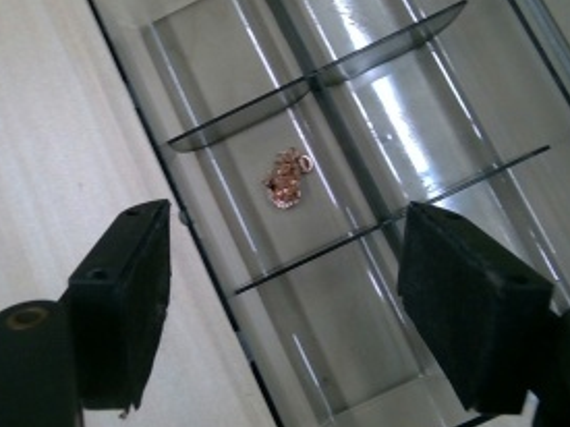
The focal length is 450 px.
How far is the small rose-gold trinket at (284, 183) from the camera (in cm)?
18.6
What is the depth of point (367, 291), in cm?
17.9
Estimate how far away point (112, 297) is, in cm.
6.7
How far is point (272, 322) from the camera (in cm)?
18.1
